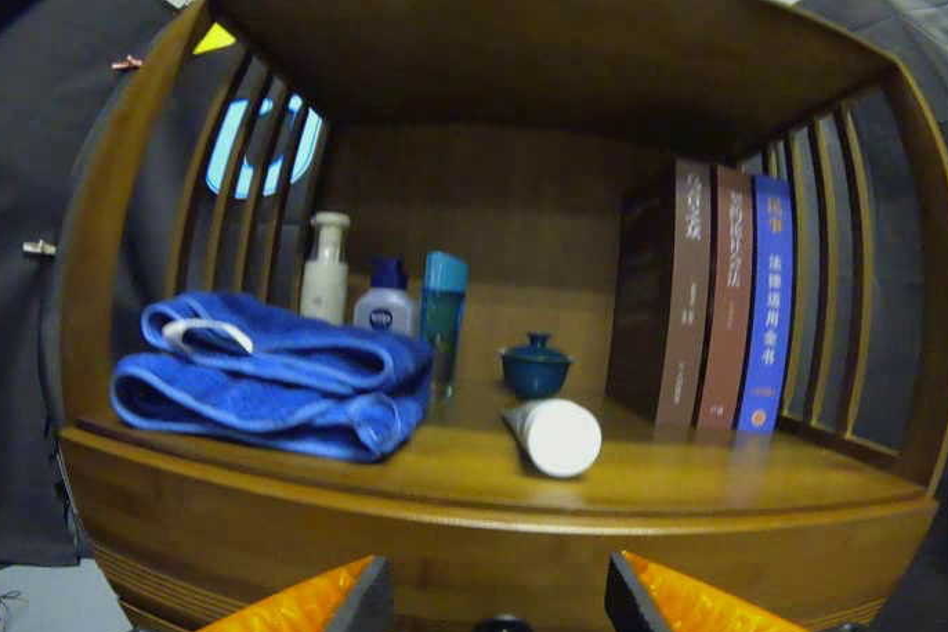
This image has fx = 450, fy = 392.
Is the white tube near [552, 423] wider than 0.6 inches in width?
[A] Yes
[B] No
A
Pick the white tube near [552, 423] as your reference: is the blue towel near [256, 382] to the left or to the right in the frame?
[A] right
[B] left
B
